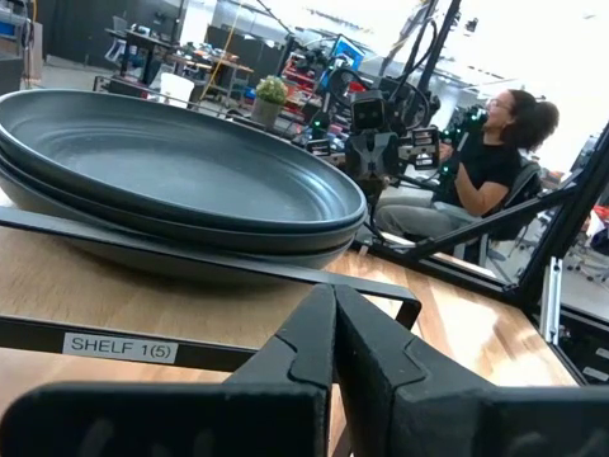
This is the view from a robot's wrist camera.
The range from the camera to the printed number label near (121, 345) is 5.6 inches.
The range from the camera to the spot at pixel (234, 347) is 6.1 inches.
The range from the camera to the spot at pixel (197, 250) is 6.2 inches.
